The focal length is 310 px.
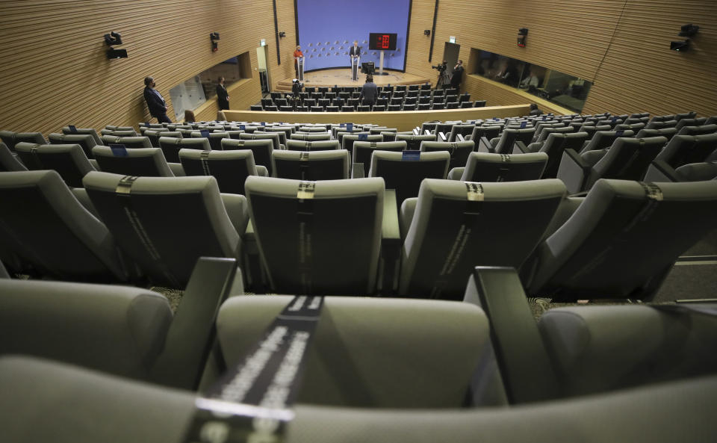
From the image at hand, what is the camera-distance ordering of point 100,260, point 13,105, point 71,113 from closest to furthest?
point 100,260 → point 13,105 → point 71,113

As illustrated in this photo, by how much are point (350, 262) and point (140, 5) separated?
861cm

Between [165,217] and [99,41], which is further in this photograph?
[99,41]

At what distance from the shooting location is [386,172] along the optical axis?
7.50 feet

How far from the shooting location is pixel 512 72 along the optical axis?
1189 centimetres

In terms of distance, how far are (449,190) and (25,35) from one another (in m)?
6.75

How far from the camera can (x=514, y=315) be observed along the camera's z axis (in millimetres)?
722

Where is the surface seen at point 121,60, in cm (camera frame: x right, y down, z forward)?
(-486, -330, 625)

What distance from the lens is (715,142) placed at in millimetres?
3256

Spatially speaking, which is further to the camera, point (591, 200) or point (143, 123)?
point (143, 123)

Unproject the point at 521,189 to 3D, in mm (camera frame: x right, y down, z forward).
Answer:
(603, -119, 1127)

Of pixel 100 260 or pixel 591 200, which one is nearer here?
pixel 591 200

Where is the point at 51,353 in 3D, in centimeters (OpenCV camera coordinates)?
(-64, 28, 64)

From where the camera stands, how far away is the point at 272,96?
40.6ft

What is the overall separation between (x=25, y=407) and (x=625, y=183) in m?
1.62

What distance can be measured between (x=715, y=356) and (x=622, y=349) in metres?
0.19

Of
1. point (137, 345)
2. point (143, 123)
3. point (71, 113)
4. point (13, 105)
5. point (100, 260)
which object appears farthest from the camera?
point (143, 123)

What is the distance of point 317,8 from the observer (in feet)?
53.1

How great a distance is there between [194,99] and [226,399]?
12129 millimetres

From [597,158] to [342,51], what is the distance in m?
17.3

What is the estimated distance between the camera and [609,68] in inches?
320

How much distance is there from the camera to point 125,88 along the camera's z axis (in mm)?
6418

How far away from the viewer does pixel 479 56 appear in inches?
523
